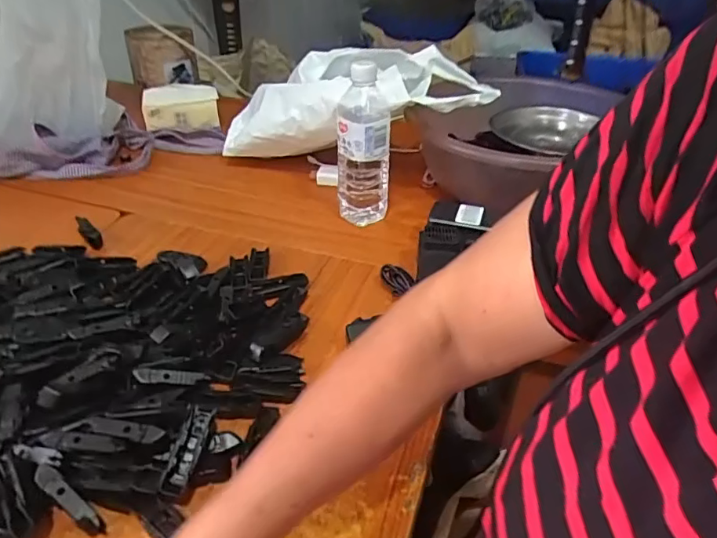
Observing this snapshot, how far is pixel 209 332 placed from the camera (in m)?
0.519

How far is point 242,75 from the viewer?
4.454 feet

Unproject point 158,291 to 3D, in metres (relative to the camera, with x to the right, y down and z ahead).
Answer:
(-0.219, 0.024, 0.569)

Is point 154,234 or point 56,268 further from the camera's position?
point 154,234

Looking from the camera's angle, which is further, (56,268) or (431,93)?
(431,93)

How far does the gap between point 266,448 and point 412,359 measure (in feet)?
0.345

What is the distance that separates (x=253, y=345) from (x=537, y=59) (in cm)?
131.5

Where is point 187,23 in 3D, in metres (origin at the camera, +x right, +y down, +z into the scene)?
(-0.537, -0.773, 1.637)

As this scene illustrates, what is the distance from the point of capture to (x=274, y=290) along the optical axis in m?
0.590

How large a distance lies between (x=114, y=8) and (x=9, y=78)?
0.218 metres

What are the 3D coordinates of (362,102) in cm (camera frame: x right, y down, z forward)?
(0.6, -21.3, 66.5)

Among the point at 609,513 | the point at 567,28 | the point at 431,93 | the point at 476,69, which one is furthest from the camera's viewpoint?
the point at 567,28

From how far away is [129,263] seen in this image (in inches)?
24.48

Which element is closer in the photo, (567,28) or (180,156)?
(180,156)

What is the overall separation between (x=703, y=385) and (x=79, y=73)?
911 mm

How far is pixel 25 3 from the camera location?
755 mm

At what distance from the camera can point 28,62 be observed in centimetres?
80.2

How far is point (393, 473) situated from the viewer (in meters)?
0.419

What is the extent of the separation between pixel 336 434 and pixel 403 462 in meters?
0.134

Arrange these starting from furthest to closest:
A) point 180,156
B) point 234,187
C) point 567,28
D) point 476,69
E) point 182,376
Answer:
point 567,28 > point 476,69 > point 180,156 > point 234,187 > point 182,376

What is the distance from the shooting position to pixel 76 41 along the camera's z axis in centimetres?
77.6

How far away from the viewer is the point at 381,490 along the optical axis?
41.0 centimetres

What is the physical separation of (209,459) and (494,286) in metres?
0.263
